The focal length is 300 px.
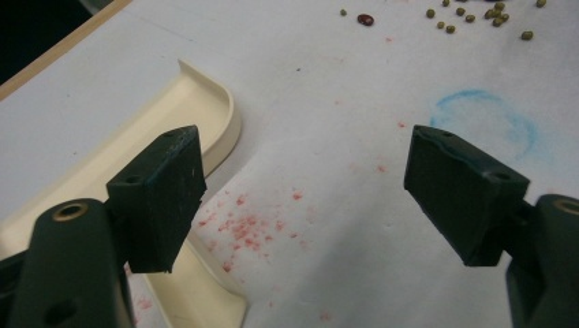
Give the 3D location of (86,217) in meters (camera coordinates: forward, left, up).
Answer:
(0.068, 0.047, -0.012)

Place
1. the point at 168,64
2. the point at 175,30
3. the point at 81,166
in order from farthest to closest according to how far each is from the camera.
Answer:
the point at 175,30 → the point at 168,64 → the point at 81,166

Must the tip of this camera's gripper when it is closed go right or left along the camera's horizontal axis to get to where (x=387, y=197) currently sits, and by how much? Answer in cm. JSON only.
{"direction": "right", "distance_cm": 4.3}

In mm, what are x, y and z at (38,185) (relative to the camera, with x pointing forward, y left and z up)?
(221, 189, -16)

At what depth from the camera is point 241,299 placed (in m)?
0.136

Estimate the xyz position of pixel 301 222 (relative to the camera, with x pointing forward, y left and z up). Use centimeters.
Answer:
(14.9, -0.6, -2.9)

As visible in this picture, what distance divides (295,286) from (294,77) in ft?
0.444

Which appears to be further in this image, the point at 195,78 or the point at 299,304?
the point at 195,78

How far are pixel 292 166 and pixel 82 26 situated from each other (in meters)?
0.406

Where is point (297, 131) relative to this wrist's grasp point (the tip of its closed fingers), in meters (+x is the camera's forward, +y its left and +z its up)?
(0.072, 0.000, 0.015)

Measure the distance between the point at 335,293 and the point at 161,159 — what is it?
0.092 m

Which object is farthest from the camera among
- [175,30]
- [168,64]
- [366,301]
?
[175,30]

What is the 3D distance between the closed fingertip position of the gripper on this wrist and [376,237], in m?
0.059

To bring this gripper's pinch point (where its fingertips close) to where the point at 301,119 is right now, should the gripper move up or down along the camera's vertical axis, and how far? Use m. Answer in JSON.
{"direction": "up", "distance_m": 0.023}

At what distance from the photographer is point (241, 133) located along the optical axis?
0.192 metres

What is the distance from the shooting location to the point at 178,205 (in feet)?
0.288

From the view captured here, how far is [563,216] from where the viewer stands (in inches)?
2.56

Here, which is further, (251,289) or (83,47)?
(83,47)

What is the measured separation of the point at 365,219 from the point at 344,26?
5.87 inches

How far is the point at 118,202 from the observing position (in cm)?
7.2

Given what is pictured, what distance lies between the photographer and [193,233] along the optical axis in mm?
161

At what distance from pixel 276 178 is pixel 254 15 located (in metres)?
0.168

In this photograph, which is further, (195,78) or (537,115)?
(195,78)

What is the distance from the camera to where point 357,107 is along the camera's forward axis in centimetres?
17.7

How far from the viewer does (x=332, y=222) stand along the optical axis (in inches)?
5.71

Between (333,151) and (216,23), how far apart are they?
0.185 metres

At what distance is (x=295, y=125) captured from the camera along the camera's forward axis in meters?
0.183
